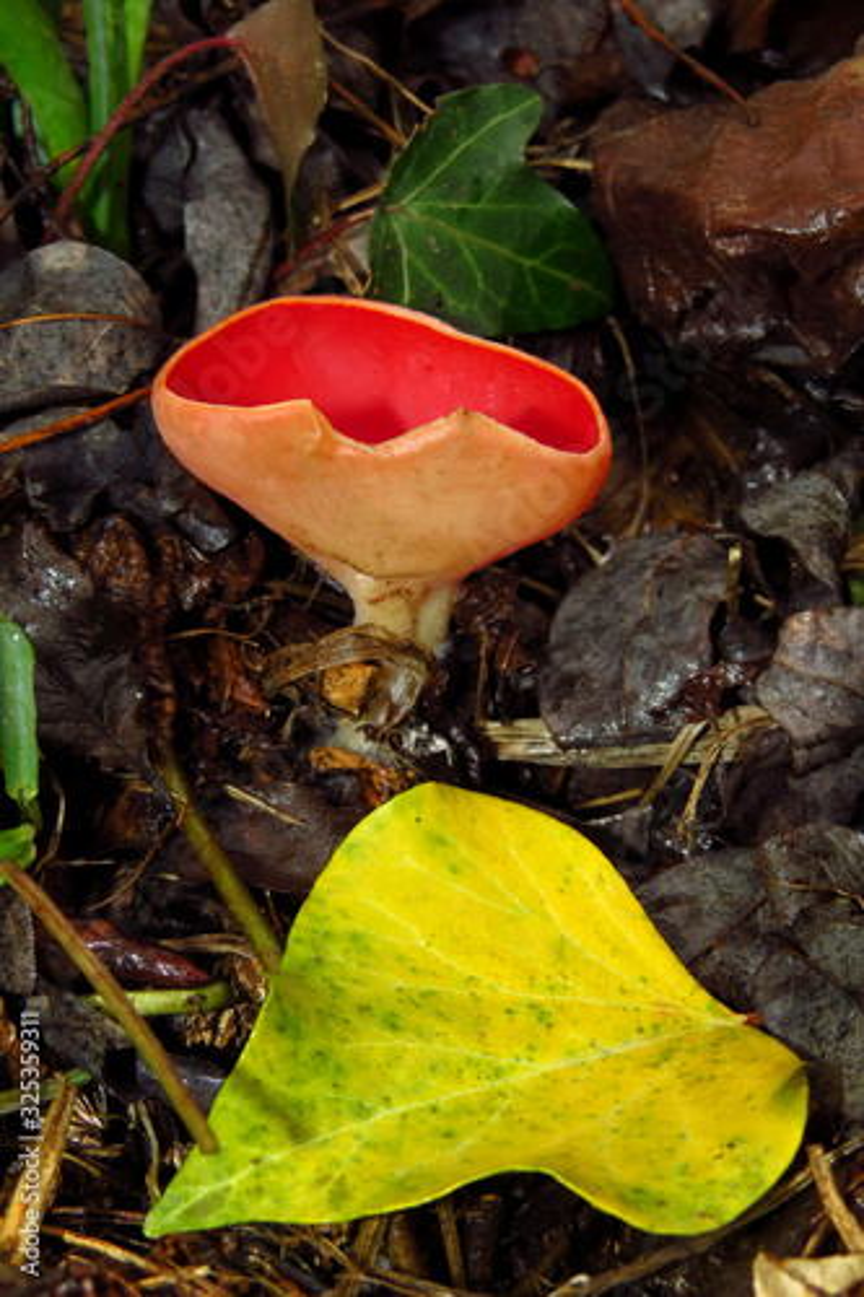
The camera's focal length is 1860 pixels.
Input: Can you tell how far the plant stem seen at (219, 862) is from the camera? Roughly is fine. Reply in plain English.
Output: The distance between the lens and the plant stem seen at (219, 862) is 0.16 metres.
Input: does the spot at pixel (55, 971) exceed 0.08 metres in distance from the camera
Return a boolean.
Output: true
Input: Using depth, how far is the spot at pixel (71, 450) from the spot at pixel (55, 971)? Roughly is fine. Reply in plain English.
Output: In the real scene, the spot at pixel (71, 450) and the spot at pixel (55, 971) are separated by 0.05 metres, point to point.
